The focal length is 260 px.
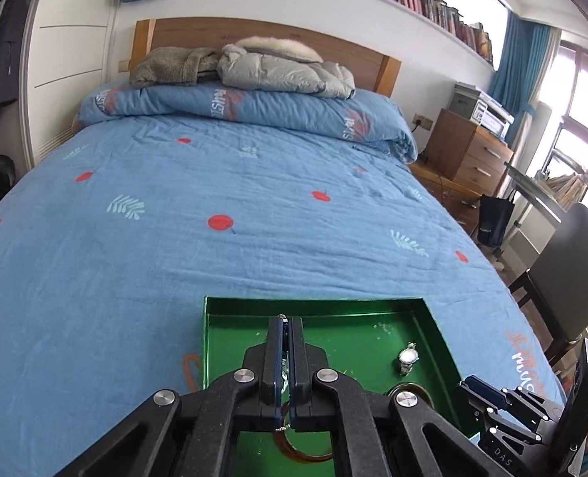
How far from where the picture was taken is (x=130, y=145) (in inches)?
23.50

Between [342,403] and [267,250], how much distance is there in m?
0.330

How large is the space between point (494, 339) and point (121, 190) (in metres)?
0.777

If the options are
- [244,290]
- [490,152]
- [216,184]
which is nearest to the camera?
[244,290]

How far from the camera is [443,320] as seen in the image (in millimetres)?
358

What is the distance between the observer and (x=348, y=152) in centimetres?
92.9

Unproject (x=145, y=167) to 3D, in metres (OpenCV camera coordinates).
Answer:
(-0.341, -0.170, 0.506)

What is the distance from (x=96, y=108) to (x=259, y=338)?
1.097 m

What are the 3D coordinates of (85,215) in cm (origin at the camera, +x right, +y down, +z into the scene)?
(-36.6, -4.8, 34.1)

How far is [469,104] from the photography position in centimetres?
120.3

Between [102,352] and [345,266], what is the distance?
362 millimetres

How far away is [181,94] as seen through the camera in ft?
2.670

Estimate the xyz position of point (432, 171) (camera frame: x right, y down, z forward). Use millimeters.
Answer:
(867, -429, 1399)

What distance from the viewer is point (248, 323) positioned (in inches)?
10.80

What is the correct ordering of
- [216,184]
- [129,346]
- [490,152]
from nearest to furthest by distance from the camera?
[129,346], [216,184], [490,152]

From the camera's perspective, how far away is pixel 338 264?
0.406 m

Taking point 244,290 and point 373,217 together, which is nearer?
point 244,290

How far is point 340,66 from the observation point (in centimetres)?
101.5

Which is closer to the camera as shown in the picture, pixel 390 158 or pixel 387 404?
pixel 387 404

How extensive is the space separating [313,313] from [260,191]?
0.310 m

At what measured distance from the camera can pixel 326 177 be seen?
26.30 inches

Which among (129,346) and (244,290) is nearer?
(129,346)

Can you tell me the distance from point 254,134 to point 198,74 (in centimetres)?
37.7
